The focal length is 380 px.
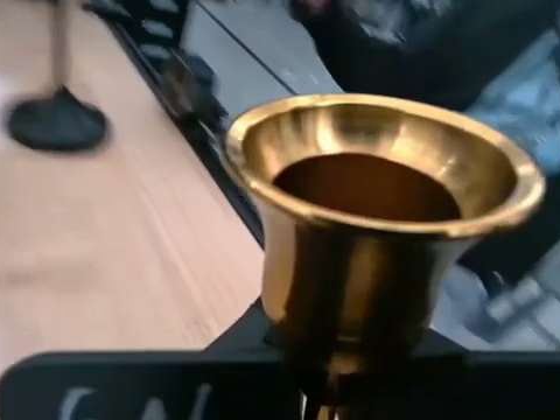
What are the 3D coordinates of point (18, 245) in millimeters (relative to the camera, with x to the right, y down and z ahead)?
(-138, 19, 197)

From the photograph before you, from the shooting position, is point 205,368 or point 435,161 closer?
point 205,368

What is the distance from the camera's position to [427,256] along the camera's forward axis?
0.055 metres

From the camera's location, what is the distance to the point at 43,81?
1.045 feet

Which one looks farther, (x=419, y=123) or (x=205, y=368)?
(x=419, y=123)

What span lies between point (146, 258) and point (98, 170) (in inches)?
3.27

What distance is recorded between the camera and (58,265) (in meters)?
0.197

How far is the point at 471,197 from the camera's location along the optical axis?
74 mm

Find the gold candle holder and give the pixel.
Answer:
[383, 222]

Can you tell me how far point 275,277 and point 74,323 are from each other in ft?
0.498

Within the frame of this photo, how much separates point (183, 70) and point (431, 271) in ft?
1.011

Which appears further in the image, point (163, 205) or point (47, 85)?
point (47, 85)

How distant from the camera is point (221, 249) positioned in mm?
250

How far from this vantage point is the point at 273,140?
0.076 meters

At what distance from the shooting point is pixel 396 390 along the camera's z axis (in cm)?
5.2

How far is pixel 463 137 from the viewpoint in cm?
7.8

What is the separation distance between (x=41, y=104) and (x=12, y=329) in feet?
0.554

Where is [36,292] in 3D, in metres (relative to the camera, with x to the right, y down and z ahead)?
(-0.119, 0.040, 0.182)
